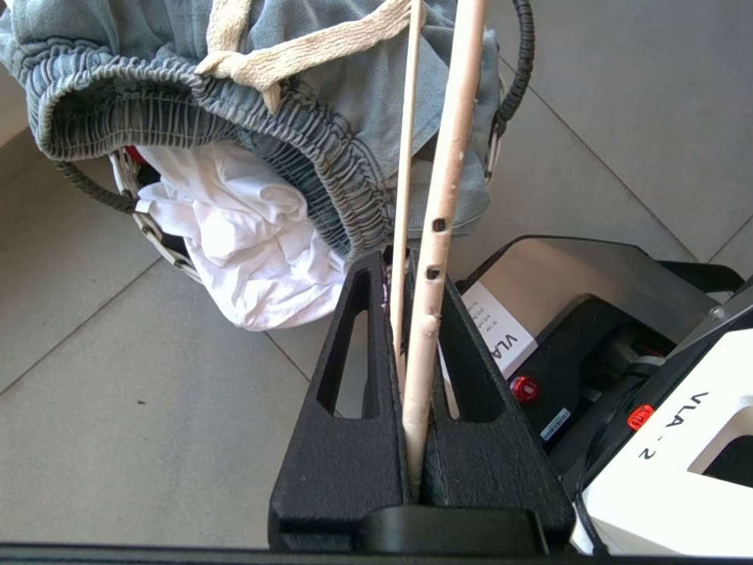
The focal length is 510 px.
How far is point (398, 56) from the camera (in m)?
0.404
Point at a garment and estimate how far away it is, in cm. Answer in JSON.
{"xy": [221, 202], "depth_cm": 43.6}
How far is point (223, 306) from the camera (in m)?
0.441
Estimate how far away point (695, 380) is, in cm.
35.0
